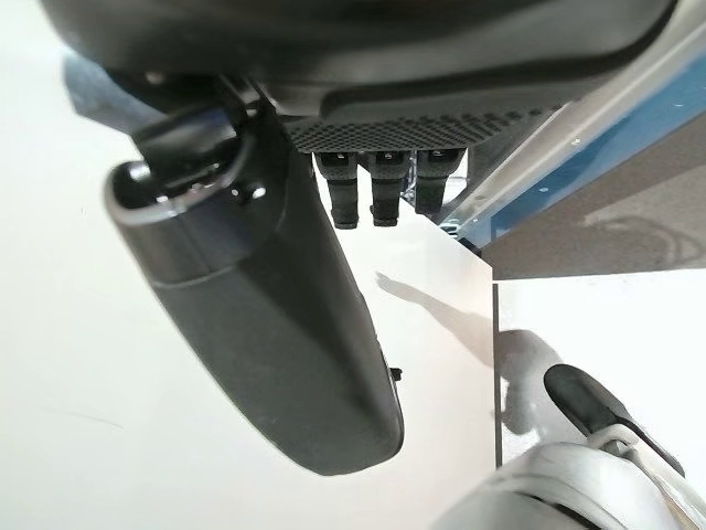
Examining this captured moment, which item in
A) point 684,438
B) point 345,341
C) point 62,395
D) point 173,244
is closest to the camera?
point 173,244

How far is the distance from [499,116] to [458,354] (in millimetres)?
475

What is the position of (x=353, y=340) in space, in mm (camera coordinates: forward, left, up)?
(72, 0, -15)

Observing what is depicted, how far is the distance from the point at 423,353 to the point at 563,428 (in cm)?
31.4

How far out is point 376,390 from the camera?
0.08 metres

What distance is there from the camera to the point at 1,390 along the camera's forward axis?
123 millimetres

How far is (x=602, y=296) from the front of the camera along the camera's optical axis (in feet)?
1.78

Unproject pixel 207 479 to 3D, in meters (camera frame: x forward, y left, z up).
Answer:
(0.180, 0.078, -0.111)

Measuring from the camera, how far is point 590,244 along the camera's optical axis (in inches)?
22.59

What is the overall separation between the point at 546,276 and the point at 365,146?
0.62m

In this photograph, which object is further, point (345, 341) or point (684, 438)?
point (684, 438)

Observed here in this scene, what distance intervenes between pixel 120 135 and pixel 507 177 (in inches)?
13.16

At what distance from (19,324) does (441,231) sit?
46.9 cm

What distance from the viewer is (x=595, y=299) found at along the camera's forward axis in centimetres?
54.9

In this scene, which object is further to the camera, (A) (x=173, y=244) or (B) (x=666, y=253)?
(B) (x=666, y=253)

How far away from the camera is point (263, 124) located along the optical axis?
0.170 ft

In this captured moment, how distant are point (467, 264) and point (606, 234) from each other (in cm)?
23.2

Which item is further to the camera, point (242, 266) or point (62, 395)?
point (62, 395)

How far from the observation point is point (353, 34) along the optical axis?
40 mm

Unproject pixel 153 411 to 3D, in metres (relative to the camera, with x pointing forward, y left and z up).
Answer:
(0.165, 0.098, -0.068)

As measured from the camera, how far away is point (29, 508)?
0.403ft

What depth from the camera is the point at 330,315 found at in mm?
66

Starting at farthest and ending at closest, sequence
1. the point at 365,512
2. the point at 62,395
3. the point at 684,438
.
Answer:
the point at 684,438
the point at 365,512
the point at 62,395
